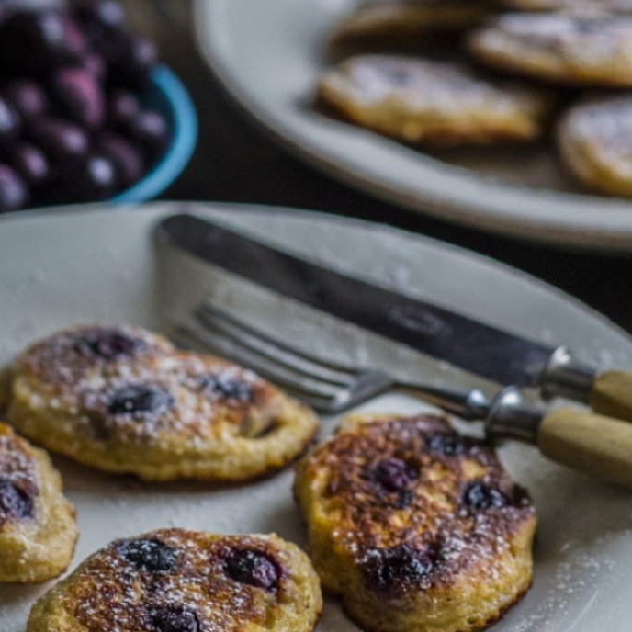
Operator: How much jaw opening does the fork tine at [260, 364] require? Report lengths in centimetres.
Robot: 0.4 cm
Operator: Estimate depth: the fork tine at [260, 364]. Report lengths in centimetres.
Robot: 49.8 cm
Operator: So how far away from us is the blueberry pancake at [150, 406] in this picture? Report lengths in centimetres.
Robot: 45.5 cm
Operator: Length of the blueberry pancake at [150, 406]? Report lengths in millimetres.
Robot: 77 mm
